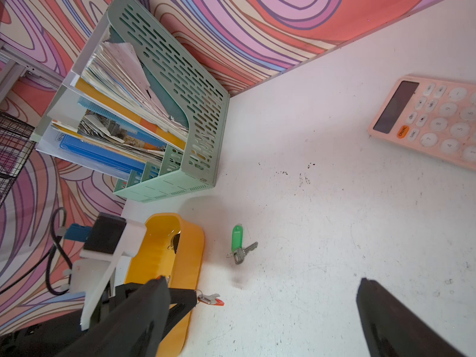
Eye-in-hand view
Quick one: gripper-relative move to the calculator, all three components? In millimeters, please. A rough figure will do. right: 222 mm, then up: 39 mm, then forward: 154 mm
